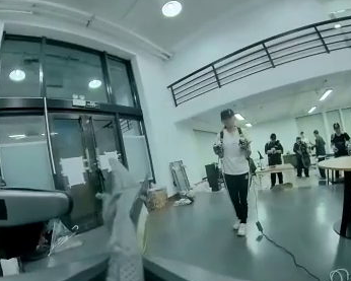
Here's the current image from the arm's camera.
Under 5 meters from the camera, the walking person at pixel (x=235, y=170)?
yes
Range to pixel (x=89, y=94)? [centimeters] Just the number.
335.2
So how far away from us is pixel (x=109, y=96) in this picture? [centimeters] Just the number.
373.9
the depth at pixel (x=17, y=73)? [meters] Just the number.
2.049
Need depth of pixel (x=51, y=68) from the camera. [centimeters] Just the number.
266.8
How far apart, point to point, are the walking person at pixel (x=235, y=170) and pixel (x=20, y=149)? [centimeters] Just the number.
338.0
